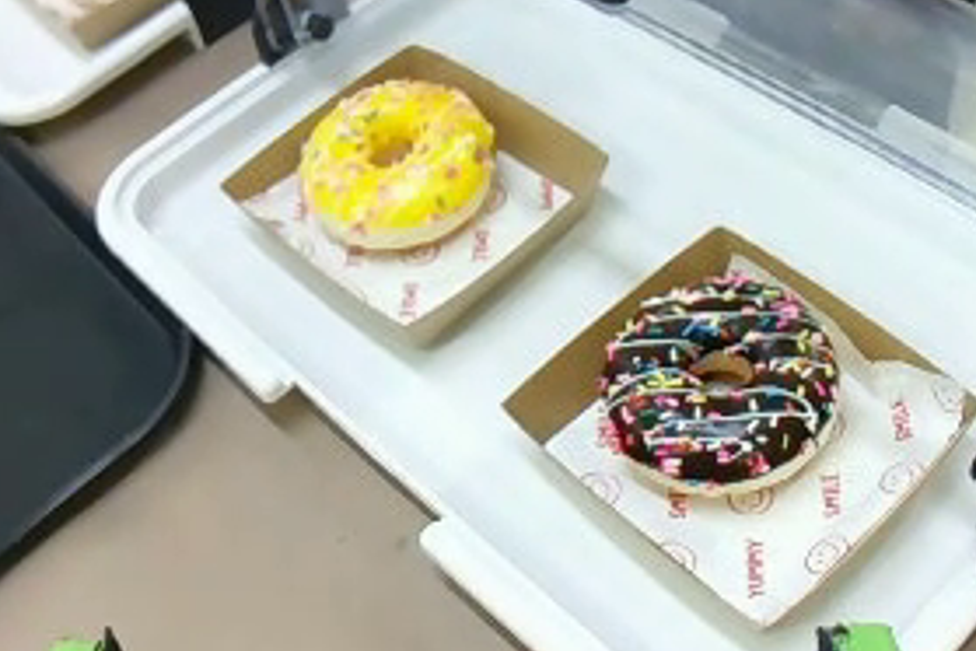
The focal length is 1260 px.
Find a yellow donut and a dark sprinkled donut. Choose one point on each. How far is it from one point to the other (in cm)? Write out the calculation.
Yellow donut: at (400, 162), depth ≈ 58.5 cm
Dark sprinkled donut: at (718, 383), depth ≈ 47.8 cm
Difference across the image ≈ 16.3 cm
Depth difference = 58.5 - 47.8 = 10.7 cm
Total distance = √(difference across the image² + depth difference²) = √(16.3² + 10.7²) = 19.5 cm
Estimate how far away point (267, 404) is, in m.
0.548
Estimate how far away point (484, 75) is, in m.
0.662
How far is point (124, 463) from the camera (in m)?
0.536
